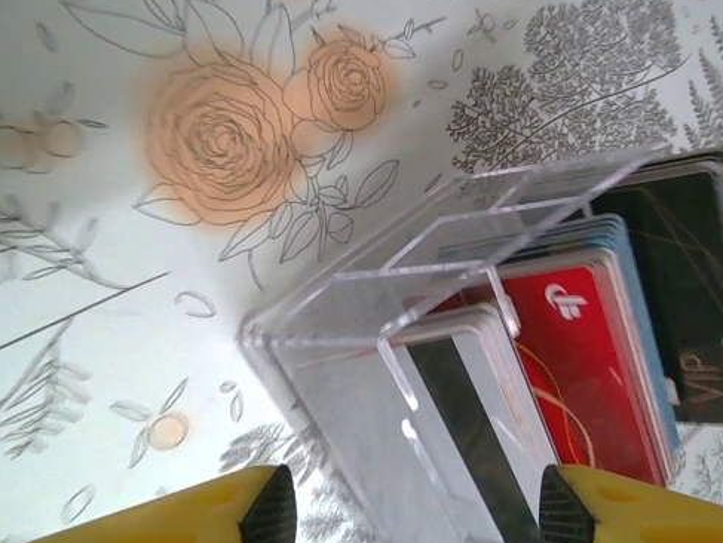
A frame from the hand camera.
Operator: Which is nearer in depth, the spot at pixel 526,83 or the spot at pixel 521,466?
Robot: The spot at pixel 521,466
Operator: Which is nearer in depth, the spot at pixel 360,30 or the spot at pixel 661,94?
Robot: The spot at pixel 360,30
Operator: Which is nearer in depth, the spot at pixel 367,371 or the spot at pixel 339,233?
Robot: The spot at pixel 367,371
